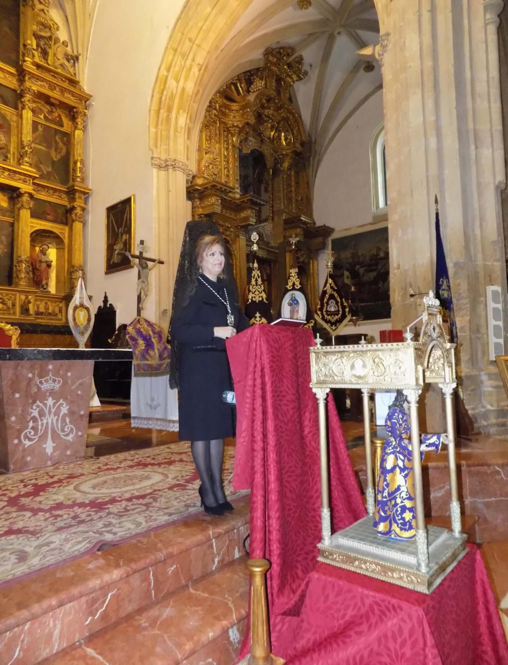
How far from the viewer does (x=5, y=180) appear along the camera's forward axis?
916cm

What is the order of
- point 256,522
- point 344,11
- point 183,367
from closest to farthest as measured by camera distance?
point 256,522 → point 183,367 → point 344,11

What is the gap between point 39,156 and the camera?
10094 millimetres

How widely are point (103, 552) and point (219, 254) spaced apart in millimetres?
1614

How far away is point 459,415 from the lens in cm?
449

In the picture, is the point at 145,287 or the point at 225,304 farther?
the point at 145,287

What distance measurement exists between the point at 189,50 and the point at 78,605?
10175 mm

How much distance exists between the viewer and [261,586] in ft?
5.66

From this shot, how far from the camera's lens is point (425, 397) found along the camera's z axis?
15.5 ft

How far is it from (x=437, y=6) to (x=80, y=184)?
7.95 m

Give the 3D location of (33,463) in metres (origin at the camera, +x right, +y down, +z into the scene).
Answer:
(-1.92, 1.14, 3.98)

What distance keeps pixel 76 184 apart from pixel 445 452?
9.59 meters

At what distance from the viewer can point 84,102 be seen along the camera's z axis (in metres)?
10.8

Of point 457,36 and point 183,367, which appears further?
point 457,36

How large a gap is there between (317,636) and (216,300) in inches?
66.0

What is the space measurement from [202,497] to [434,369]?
147 cm

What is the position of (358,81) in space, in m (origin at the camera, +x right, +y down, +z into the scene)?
(3.27, -7.82, 14.24)

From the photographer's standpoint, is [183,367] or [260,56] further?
[260,56]

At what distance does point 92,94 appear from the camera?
35.7 ft

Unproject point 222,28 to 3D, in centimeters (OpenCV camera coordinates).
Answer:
(-65, -623, 935)

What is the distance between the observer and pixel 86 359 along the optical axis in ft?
13.3

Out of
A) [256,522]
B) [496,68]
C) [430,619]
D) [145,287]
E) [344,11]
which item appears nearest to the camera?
[430,619]

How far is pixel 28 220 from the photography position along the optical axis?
9.62 m
